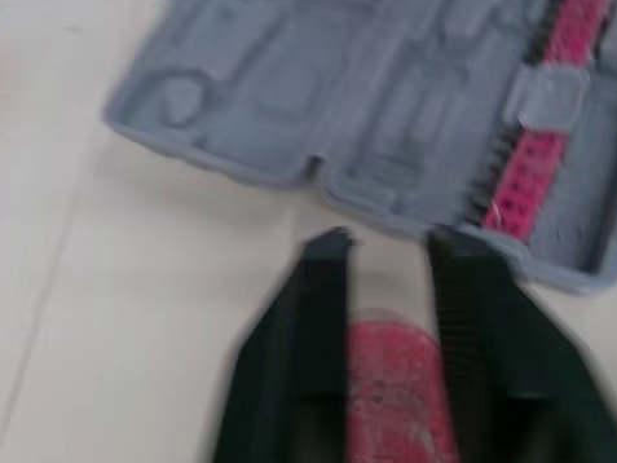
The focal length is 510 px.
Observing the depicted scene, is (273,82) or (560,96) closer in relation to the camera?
(560,96)

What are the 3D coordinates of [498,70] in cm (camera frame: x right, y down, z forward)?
(8.2, -6.9, 21.0)

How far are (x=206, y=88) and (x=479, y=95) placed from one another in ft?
0.449

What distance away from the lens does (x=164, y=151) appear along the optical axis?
0.832 feet

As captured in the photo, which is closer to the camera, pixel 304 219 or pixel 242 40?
pixel 304 219

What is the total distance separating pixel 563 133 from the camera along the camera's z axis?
0.188 meters

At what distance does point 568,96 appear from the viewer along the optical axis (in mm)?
193

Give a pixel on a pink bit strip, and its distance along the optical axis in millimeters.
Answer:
[529,175], 184 millimeters

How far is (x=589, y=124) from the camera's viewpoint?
18.8cm

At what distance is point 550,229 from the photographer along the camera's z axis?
0.178 metres

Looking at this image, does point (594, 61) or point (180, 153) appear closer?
point (594, 61)

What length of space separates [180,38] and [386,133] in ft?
0.450

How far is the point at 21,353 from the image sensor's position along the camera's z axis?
247 millimetres

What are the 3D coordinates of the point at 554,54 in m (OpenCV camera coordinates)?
(0.103, -0.074, 0.202)

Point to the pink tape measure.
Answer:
(391,406)

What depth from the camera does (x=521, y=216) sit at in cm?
17.8

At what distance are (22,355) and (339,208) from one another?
164 millimetres

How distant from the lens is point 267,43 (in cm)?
26.2

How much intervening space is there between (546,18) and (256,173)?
0.145 metres
